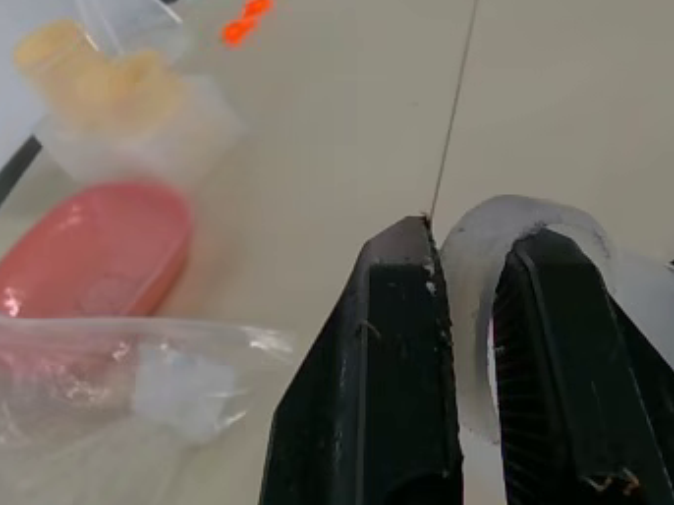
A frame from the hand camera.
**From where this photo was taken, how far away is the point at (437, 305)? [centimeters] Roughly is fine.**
I'd estimate 8 centimeters.

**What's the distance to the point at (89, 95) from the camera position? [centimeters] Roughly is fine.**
51 centimeters, roughly.

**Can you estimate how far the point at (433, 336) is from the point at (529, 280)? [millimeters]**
Close to 14 millimeters.

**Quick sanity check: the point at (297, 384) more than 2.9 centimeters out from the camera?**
yep

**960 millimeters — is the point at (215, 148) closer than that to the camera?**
yep

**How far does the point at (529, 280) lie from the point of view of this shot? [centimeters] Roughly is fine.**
8 centimeters or so.

